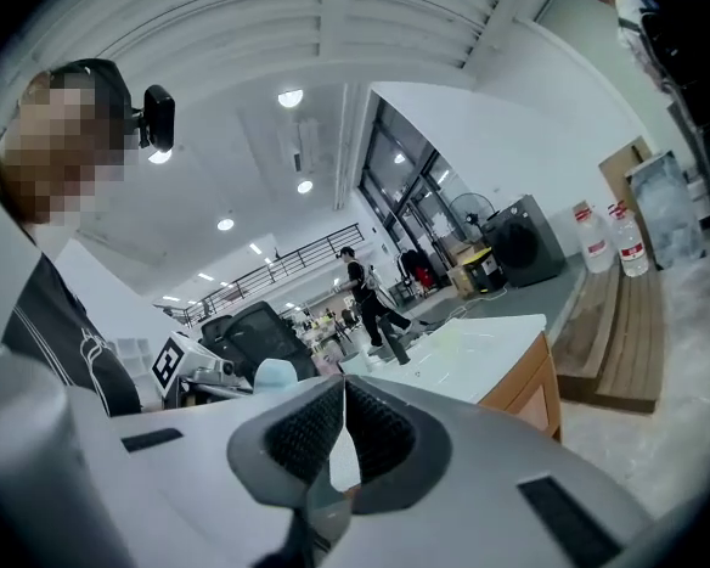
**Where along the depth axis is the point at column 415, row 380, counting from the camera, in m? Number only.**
0.51

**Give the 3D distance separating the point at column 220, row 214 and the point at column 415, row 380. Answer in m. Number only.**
7.59

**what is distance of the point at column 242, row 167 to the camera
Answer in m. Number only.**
4.55

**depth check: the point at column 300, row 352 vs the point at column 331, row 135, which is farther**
point at column 331, row 135

